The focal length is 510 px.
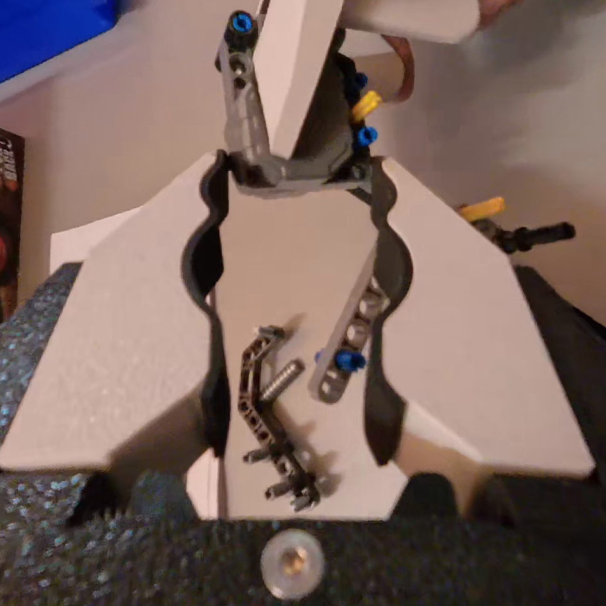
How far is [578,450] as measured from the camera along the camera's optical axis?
0.226 ft

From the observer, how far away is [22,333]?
8.1 centimetres

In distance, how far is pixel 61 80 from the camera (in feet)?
1.205

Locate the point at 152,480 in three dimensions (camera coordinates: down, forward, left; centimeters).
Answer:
(2.0, 6.4, 1.8)

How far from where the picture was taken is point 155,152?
31.5 cm

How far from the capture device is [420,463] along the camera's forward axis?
0.248 ft

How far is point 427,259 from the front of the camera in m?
0.096

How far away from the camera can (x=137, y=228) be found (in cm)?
10.2

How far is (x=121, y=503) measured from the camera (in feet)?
0.234

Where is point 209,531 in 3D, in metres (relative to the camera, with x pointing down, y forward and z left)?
(0.022, 0.057, 0.010)

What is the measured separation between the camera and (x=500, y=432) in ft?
0.232
